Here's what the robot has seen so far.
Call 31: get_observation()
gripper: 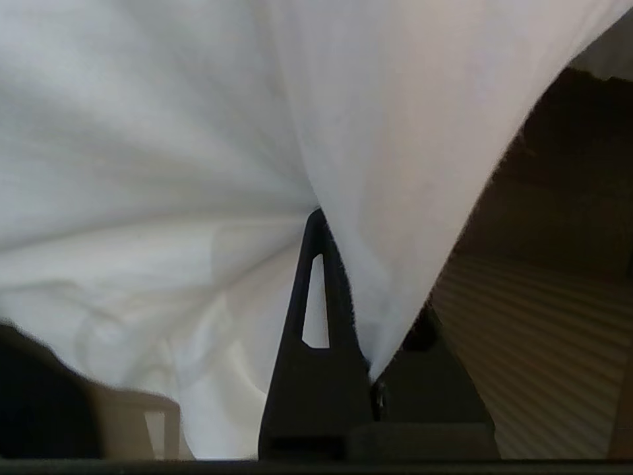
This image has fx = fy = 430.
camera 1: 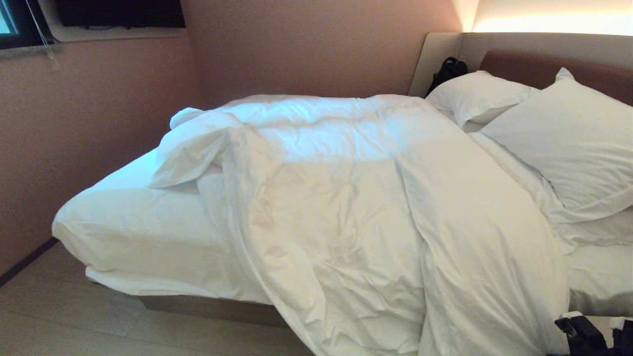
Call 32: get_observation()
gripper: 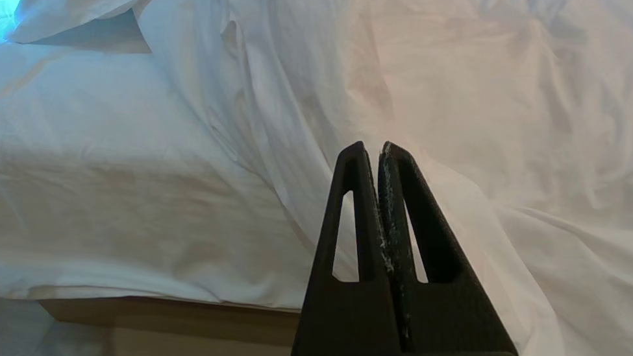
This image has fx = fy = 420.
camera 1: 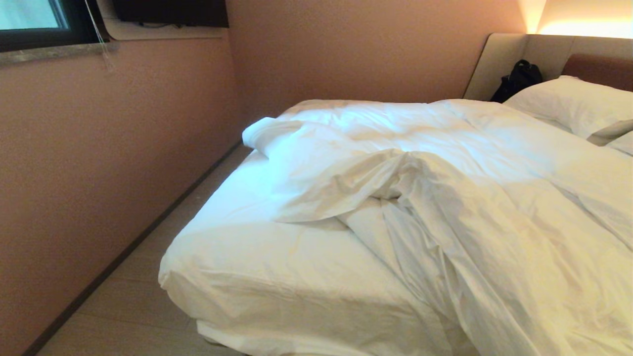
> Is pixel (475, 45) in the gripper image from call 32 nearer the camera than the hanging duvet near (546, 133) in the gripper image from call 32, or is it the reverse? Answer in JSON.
{"answer": "hanging duvet near (546, 133) in the gripper image from call 32"}
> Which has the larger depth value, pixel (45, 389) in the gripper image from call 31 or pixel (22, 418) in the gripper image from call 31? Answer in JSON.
{"answer": "pixel (45, 389) in the gripper image from call 31"}
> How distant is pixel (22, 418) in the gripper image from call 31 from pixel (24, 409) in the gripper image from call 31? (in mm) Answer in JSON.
{"answer_mm": 13}
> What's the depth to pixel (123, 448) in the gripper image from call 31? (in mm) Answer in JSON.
{"answer_mm": 577}
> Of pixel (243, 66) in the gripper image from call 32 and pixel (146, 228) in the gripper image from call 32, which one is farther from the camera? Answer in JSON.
{"answer": "pixel (146, 228) in the gripper image from call 32"}
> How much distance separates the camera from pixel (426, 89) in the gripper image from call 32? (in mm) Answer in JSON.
{"answer_mm": 435}
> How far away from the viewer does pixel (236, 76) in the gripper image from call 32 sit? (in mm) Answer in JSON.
{"answer_mm": 417}
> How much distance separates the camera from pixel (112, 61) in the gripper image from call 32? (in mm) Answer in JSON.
{"answer_mm": 588}
